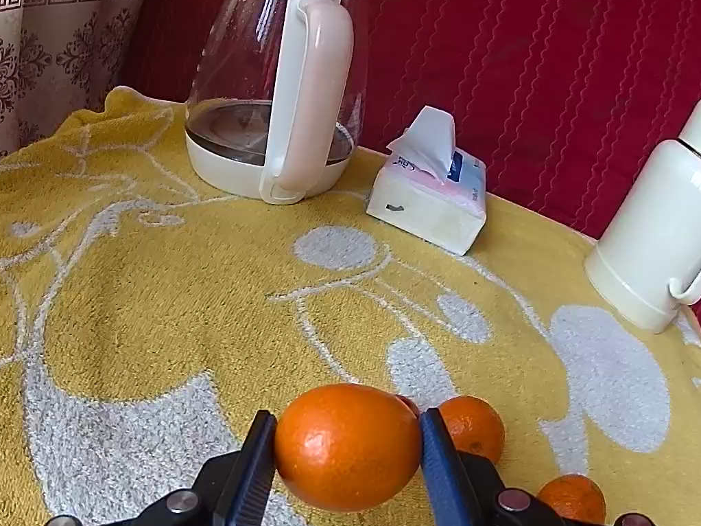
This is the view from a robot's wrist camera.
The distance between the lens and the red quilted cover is 59 centimeters.
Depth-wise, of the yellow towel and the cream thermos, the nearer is the yellow towel.
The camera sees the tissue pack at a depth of 32 centimeters.
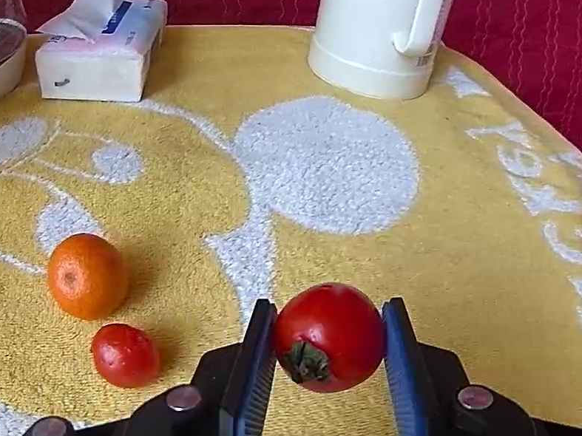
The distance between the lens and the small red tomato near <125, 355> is 16 centimeters.
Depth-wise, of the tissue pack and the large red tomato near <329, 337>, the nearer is the large red tomato.
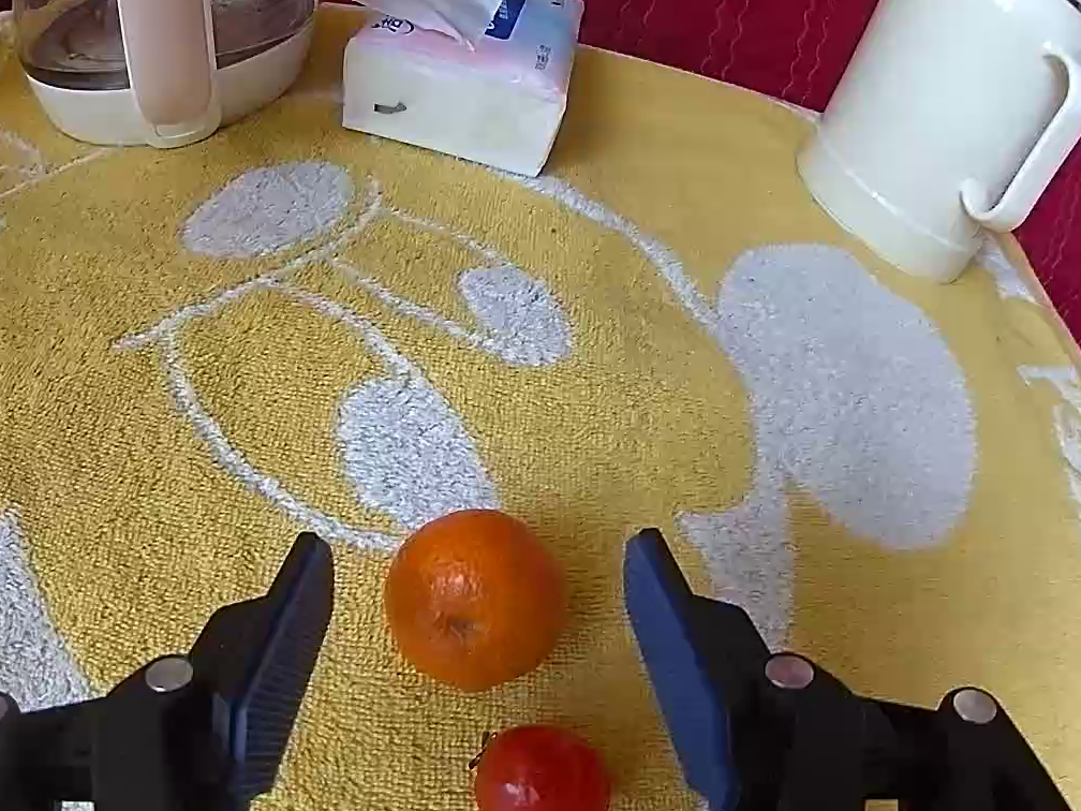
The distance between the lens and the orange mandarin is 13 centimeters.
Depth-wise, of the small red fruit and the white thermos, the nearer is the small red fruit.
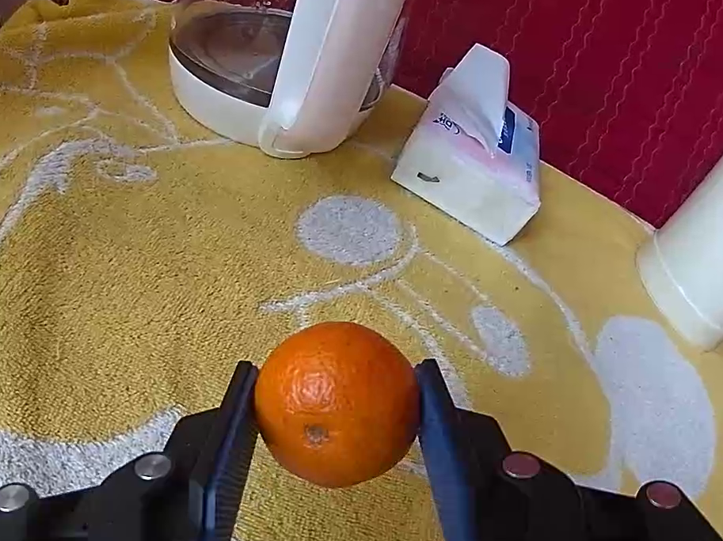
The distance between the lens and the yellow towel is 16 centimeters.
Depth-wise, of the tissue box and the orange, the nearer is the orange.
